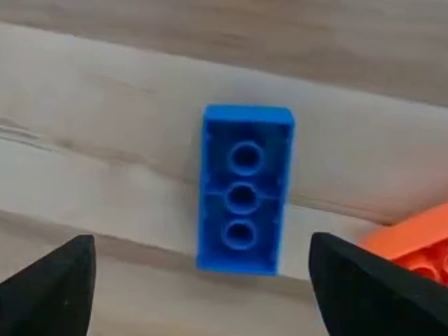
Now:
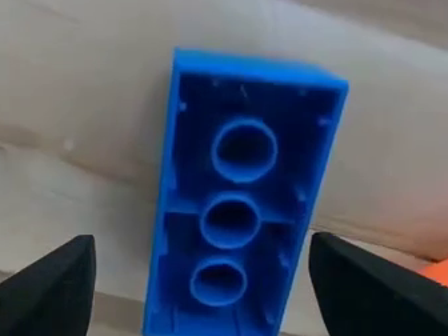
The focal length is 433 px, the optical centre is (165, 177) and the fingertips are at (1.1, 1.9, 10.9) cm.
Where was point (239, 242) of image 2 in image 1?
[248, 210]
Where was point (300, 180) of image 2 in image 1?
[279, 174]
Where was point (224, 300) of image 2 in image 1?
[244, 245]
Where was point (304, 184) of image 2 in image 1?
[280, 176]
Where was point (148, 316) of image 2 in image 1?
[198, 256]
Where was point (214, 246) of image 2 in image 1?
[234, 212]
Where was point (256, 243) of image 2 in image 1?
[258, 211]
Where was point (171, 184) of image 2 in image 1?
[206, 179]
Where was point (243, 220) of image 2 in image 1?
[249, 197]
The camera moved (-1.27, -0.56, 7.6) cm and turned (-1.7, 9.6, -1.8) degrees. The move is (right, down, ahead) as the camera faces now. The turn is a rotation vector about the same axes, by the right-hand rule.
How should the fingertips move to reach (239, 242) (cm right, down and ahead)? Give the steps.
In image 1: (248, 210)
Lens distortion: small
Without the rotation = (248, 210) rotated by (1.7, -9.6, 1.8) degrees = (174, 198)
Shift in x = 174 - 239 = -65 px
Pixels from centre = 174 - 165 = 9 px
Depth = (focal length * move right - pixels from centre * move ahead) / shift = (433 * (-1.27) - 9 * 7.6) / (-65) = (-549.91 - 68.4) / (-65) = -618.31 / (-65) = 9.5 cm
Right of the camera = (x - centre x) * depth / focal length = (239 - 165) * 9.5 / 433 = 1.6 cm
Down from the camera = (y - centre y) * depth / focal length = (242 - 177) * 9.5 / 433 = 1.4 cm
From the fingertips = (right, down, depth) - fingertips = (1.6, 1.4, 9.5) - (1.1, 1.9, 10.9) = (0.5, -0.5, -1.4) cm
Between the fingers? yes
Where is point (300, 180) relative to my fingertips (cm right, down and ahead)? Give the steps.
In image 1: (279, 174)
Lens distortion: small
Without the rotation = (279, 174) rotated by (1.7, -9.6, 1.8) degrees = (204, 164)
Shift in x = 204 - 300 = -96 px
Pixels from centre = 204 - 165 = 39 px
Depth = (focal length * move right - pixels from centre * move ahead) / shift = (433 * (-1.27) - 39 * 7.6) / (-96) = (-549.91 - 296.4) / (-96) = -846.31 / (-96) = 8.8 cm
Right of the camera = (x - centre x) * depth / focal length = (300 - 165) * 8.8 / 433 = 2.7 cm
Down from the camera = (y - centre y) * depth / focal length = (180 - 177) * 8.8 / 433 = 0.1 cm
From the fingertips = (right, down, depth) - fingertips = (2.7, 0.1, 8.8) - (1.1, 1.9, 10.9) = (1.6, -1.8, -2.1) cm
Between the fingers? no
